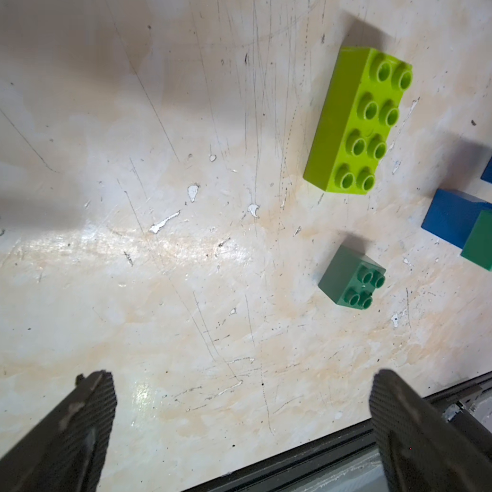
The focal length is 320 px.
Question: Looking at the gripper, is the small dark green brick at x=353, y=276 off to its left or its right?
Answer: Looks like right.

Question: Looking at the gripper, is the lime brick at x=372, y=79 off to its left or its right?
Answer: Looks like right.

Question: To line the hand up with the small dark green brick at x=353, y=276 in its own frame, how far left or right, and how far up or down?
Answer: Go 7.3 cm right and 3.7 cm down.

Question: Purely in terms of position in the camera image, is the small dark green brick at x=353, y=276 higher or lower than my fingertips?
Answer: In the camera image, the small dark green brick at x=353, y=276 appears higher than the fingertips.

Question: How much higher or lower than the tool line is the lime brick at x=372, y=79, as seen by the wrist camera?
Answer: You need 7.3 cm up.

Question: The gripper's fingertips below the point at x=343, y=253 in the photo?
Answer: Yes.

